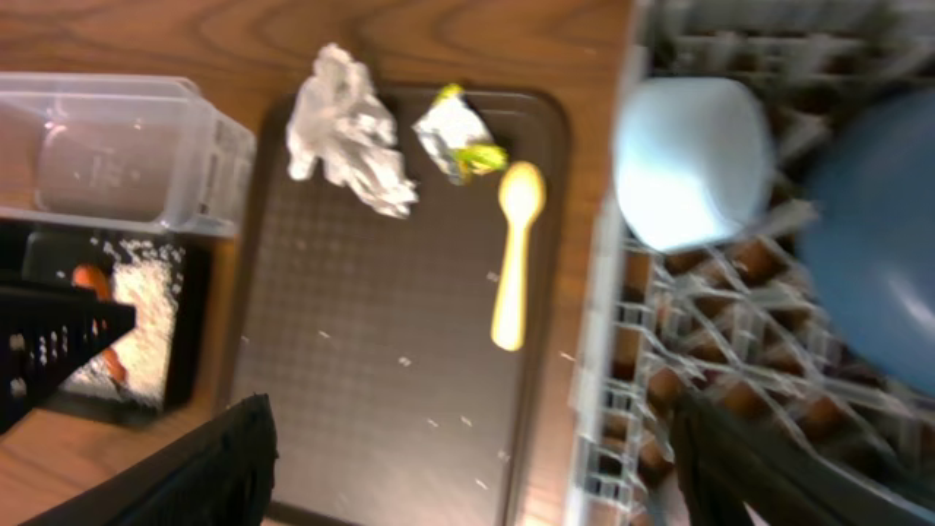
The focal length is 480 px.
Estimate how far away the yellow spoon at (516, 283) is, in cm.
41.1
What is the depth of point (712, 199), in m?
0.274
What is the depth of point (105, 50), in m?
0.550
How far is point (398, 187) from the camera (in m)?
0.424
